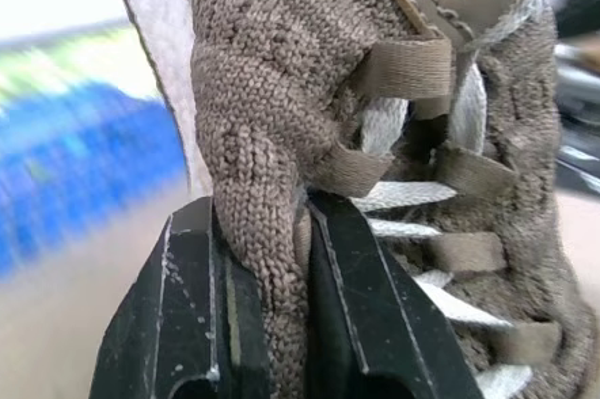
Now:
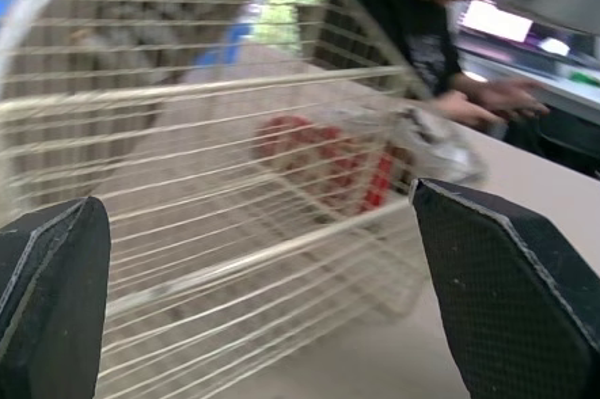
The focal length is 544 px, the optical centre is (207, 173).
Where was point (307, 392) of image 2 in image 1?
out of view
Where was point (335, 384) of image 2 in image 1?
out of view
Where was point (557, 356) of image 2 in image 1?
on the gripper
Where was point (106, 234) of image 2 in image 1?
on the gripper
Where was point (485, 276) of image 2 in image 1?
on the gripper
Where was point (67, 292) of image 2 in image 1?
on the gripper
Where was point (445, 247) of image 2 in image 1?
on the gripper
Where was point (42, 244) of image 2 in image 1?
on the gripper
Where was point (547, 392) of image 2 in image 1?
on the gripper
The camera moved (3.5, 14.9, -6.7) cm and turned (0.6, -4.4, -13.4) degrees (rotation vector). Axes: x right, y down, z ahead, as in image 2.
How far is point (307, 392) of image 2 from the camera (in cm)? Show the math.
In image 1: out of view, so can't triangulate
Depth by eye ~ 26.9 cm
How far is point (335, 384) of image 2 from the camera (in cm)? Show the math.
In image 1: out of view, so can't triangulate
Depth by eye ~ 27.7 cm
